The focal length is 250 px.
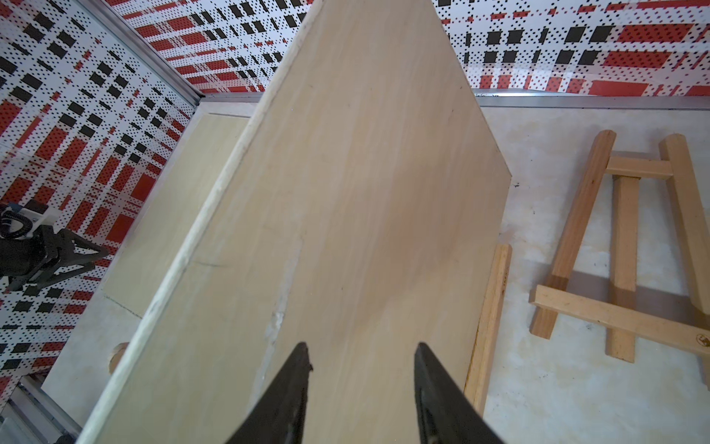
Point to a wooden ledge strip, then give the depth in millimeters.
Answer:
[489,327], 288 millimeters

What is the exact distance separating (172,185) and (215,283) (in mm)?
671

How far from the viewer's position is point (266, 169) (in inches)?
4.38

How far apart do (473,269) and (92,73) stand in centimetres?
86.8

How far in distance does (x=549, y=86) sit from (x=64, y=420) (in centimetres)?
105.2

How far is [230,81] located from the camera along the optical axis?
0.69 meters

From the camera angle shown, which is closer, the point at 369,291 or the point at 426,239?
the point at 369,291

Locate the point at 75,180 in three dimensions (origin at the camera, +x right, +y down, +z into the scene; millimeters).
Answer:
(-649, -82, 571)

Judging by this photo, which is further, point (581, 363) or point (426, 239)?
point (581, 363)

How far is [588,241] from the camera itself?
328 millimetres

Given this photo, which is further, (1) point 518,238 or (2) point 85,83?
(2) point 85,83

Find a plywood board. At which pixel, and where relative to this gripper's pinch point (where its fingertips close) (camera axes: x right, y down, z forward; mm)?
(365, 172), offset (5, -77, 58)

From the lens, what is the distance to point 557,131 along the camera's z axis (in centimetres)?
39.3

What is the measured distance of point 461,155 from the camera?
9.24 inches

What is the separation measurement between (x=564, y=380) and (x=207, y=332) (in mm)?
378

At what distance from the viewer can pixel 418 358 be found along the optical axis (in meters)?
0.09

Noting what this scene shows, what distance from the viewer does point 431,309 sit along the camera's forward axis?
0.22 metres

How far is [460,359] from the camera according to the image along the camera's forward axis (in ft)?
0.87

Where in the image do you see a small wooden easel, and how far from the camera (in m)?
[622,245], 0.305 m

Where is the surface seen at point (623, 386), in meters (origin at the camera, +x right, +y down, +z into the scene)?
(0.292, 0.172, 0.271)
